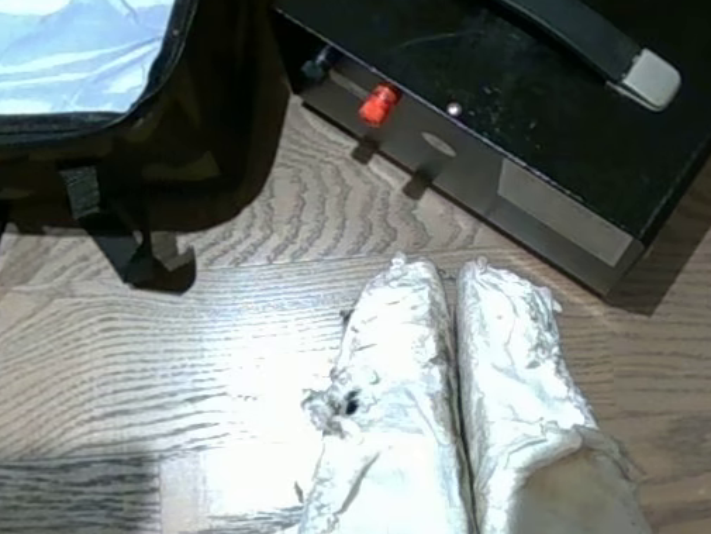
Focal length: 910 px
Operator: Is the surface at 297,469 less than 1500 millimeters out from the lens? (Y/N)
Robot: Y.
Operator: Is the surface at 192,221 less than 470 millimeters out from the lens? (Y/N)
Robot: N.
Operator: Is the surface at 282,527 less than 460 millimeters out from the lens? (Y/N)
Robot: N.
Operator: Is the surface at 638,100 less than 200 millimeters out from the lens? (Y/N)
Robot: N.
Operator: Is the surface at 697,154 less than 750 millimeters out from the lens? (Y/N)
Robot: Y.
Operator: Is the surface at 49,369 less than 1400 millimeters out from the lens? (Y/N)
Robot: Y.
